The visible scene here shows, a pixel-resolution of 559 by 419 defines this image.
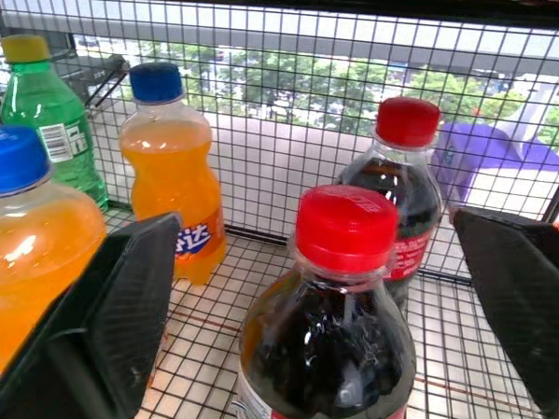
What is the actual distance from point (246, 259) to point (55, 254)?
0.730 ft

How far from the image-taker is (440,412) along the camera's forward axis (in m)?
0.250

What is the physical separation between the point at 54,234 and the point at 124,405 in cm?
10.5

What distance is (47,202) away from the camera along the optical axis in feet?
0.485

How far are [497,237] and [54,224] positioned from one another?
0.156 metres

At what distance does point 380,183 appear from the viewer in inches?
7.84

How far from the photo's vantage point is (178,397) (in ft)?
0.801

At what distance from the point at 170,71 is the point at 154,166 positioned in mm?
62

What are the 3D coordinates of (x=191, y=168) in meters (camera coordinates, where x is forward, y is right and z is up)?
(0.253, -0.061, 0.029)

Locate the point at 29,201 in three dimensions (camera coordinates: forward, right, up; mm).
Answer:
(142, -99, 3)

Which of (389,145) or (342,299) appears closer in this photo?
(342,299)

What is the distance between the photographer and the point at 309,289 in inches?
4.59

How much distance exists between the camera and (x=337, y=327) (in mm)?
112

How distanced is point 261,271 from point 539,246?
0.948 ft

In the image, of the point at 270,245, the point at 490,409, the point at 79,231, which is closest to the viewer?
the point at 79,231

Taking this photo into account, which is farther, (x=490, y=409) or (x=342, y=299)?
(x=490, y=409)

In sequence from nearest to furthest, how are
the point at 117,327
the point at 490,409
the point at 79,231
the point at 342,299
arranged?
the point at 117,327
the point at 342,299
the point at 79,231
the point at 490,409

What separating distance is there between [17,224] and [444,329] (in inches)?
12.03

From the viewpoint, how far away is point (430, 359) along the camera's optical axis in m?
0.283

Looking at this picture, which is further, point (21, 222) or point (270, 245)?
point (270, 245)

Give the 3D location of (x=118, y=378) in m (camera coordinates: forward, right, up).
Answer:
(0.065, -0.029, -0.030)

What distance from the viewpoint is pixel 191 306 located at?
310 mm

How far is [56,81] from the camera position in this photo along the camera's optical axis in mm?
290
